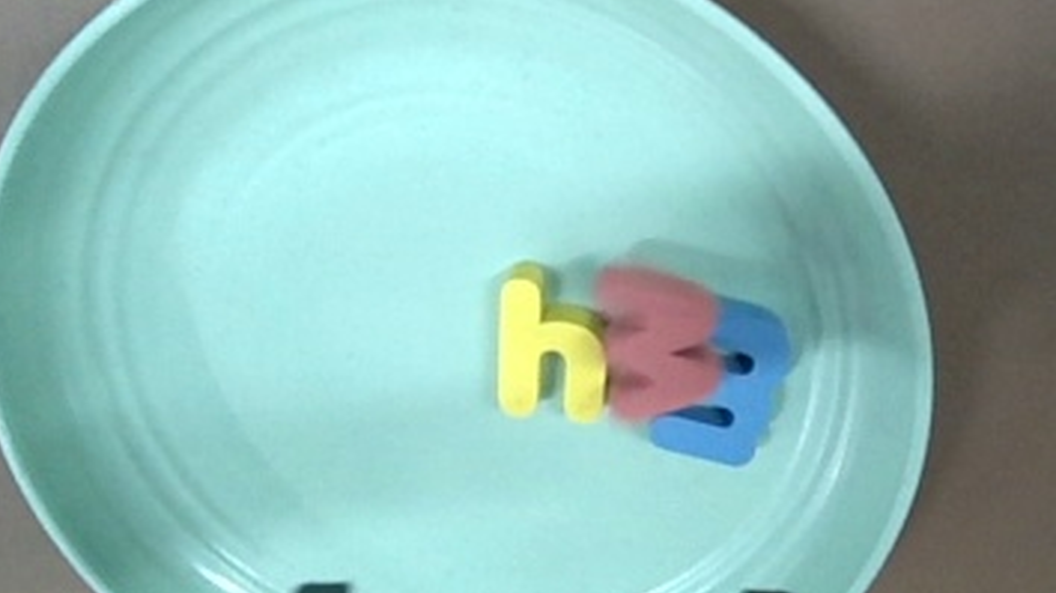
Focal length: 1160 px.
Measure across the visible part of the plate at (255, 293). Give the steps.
Real size ≈ 19.7 cm
Opposite edges: (1, 146), (904, 521)
Size in the image = sqrt((904 - 1)^2 + (521 - 146)^2) = 978 px
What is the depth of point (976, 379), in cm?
25.9
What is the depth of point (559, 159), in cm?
24.2
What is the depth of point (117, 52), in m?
0.223
